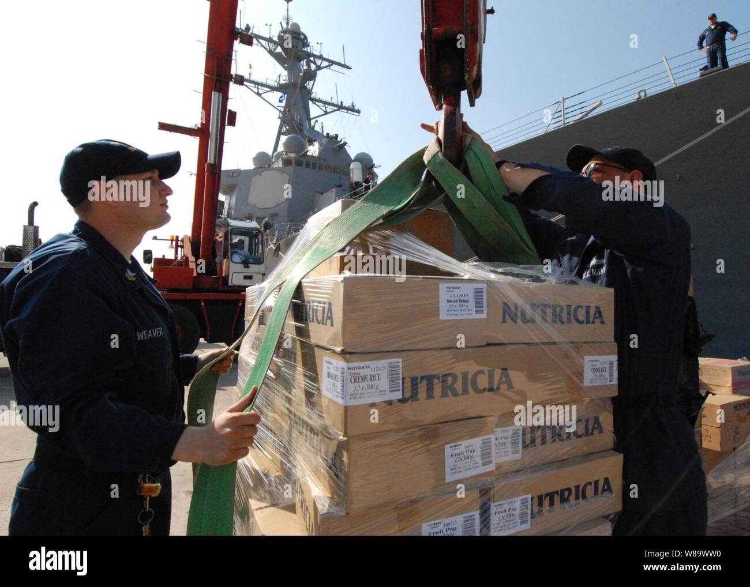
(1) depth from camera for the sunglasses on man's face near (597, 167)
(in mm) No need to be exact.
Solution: 1417 millimetres
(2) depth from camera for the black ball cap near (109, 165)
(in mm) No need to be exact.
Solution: 1147 millimetres
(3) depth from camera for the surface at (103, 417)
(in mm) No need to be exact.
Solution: 924 millimetres
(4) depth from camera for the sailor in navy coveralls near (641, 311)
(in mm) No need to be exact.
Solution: 1261 millimetres
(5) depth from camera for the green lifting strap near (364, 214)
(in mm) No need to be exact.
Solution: 1208 millimetres
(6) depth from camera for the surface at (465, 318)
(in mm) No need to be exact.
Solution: 1042 millimetres
